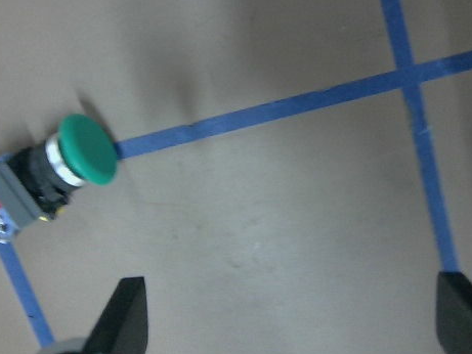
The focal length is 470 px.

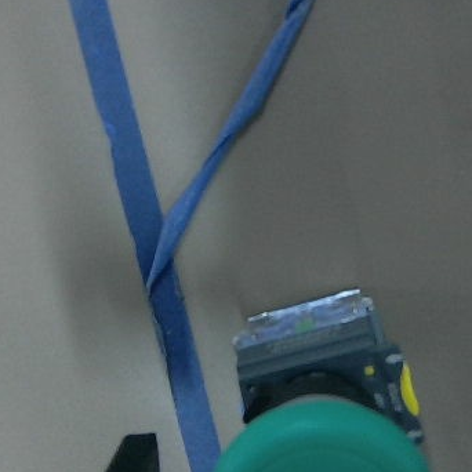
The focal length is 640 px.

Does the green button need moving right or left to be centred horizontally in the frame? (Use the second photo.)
Left.
